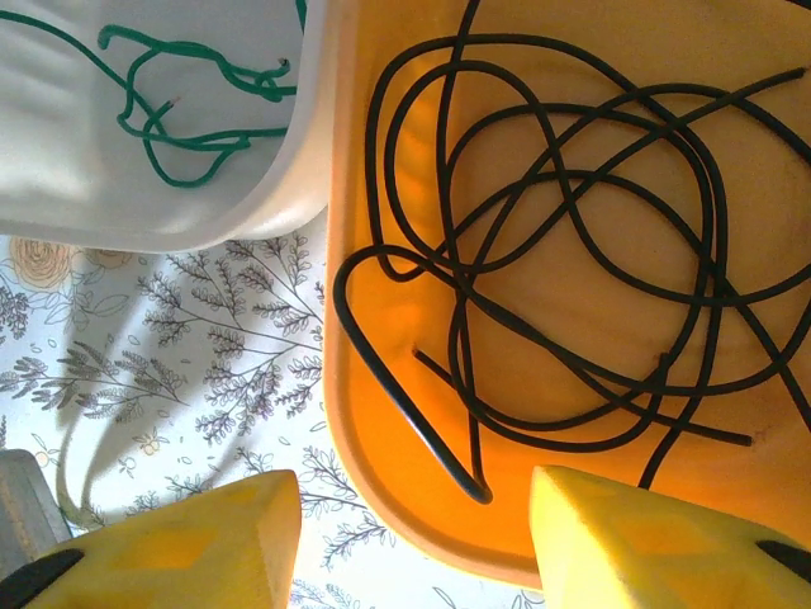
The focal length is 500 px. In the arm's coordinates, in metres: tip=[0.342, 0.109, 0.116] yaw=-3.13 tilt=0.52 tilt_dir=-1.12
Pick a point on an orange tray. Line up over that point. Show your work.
Orange tray: pixel (394, 476)
Going straight down, the gripper lands at: (443, 449)
Error right in the picture ≈ -0.017 m
Error up in the picture ≈ -0.013 m
Picture right, in the arm's axes = (cos(yaw), sin(yaw)) = (cos(-3.13), sin(-3.13)) = (-1.000, -0.012)
Picture up, in the arm's axes = (-sin(yaw), cos(yaw)) = (0.012, -1.000)
Move = error right * picture right + error up * picture up = -0.017 * (-1.000, -0.012) + (-0.013) * (0.012, -1.000) = (0.017, 0.013) m
New position = tip + move = (0.342, 0.109) + (0.017, 0.013) = (0.359, 0.122) m
Length of the move = sqrt(0.017^2 + 0.013^2) = 0.021 m
Lined up before moving (within 0.02 m)? 0.021 >= 0.02, so no
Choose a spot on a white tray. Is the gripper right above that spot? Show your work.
White tray: pixel (76, 166)
Going straight down, the gripper lands at: (443, 449)
Error right in the picture ≈ -0.179 m
Error up in the picture ≈ 0.105 m
Picture right, in the arm's axes = (cos(yaw), sin(yaw)) = (cos(-3.13), sin(-3.13)) = (-1.000, -0.012)
Picture up, in the arm's axes = (-sin(yaw), cos(yaw)) = (0.012, -1.000)
Move = error right * picture right + error up * picture up = -0.179 * (-1.000, -0.012) + 0.105 * (0.012, -1.000) = (0.180, -0.103) m
New position = tip + move = (0.342, 0.109) + (0.180, -0.103) = (0.522, 0.006) m
Length of the move = sqrt(0.180^2 + (-0.103)^2) = 0.207 m
Lined up (within 0.02 m)? 0.207 >= 0.02, so no
